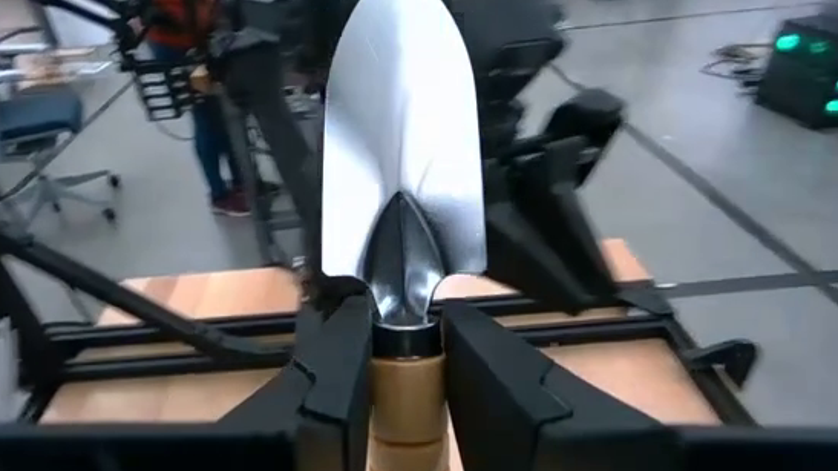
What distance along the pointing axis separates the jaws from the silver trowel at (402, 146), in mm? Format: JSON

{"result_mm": 8}

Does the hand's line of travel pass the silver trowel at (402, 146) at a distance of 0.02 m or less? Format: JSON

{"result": false}

